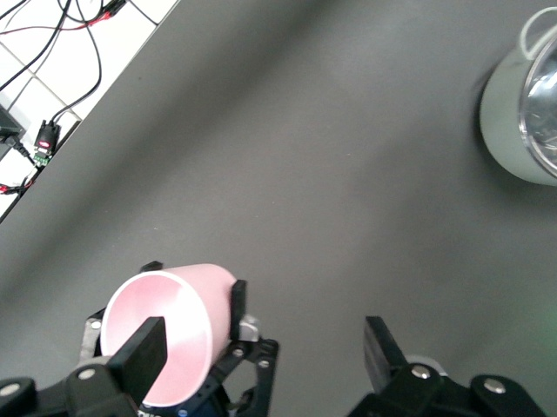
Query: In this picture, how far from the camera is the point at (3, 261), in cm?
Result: In this image, the depth of the point at (3, 261) is roughly 72.4 centimeters.
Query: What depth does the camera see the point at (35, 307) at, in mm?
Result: The range from the camera to the point at (35, 307) is 738 millimeters.
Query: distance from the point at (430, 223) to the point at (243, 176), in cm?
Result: Taking depth into account, the point at (430, 223) and the point at (243, 176) are 35.7 centimeters apart.
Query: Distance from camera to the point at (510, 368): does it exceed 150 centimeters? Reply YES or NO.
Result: NO.
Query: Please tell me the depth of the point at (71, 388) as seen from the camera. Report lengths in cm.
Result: Along the camera's viewing axis, the point at (71, 388) is 9.8 centimeters out.
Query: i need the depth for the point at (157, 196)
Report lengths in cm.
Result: Relative to the camera, the point at (157, 196) sits at a depth of 66.0 centimeters.
